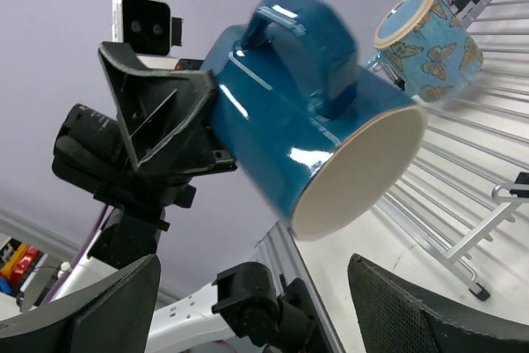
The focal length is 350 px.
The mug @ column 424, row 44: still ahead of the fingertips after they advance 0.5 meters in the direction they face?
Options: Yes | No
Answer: No
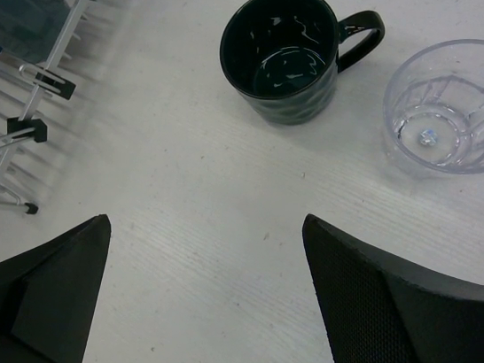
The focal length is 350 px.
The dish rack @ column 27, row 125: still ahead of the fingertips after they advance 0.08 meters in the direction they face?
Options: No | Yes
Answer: Yes
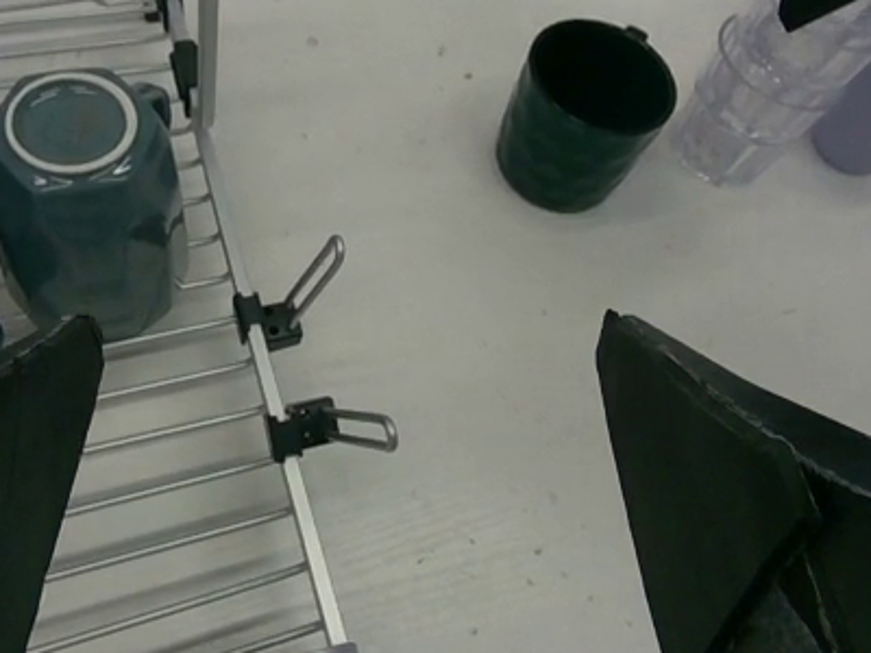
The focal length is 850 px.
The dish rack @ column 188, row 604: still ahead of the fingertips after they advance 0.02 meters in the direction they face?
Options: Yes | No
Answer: Yes
